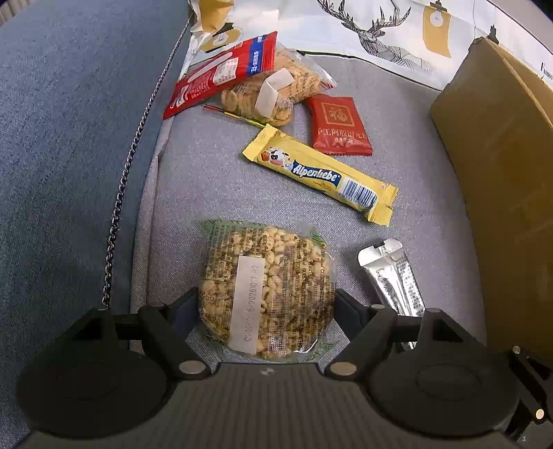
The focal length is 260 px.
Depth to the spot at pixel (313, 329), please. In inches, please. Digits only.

5.1

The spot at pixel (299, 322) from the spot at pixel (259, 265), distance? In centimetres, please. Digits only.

3.7

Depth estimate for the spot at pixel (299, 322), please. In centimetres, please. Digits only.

12.9

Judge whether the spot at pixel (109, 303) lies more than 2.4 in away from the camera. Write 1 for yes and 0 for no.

1

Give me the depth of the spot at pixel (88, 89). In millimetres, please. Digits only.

100

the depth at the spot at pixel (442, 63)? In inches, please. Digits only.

11.7

